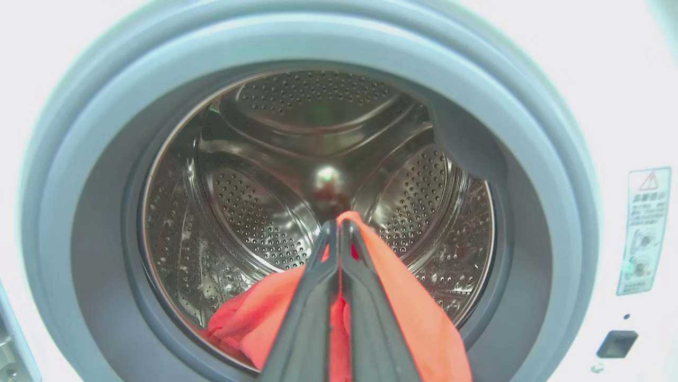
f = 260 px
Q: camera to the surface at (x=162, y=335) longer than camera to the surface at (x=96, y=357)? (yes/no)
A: Yes
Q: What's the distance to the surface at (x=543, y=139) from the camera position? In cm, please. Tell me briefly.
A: Estimated at 10.6 cm.
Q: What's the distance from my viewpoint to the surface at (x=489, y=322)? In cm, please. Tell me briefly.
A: 19.3 cm, roughly.
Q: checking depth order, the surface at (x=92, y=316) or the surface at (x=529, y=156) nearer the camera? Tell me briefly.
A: The surface at (x=529, y=156) is in front.
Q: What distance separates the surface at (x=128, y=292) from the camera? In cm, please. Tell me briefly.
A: About 20.1 cm.
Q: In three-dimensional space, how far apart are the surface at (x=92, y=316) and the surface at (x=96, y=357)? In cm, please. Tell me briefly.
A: 2.7 cm or so.
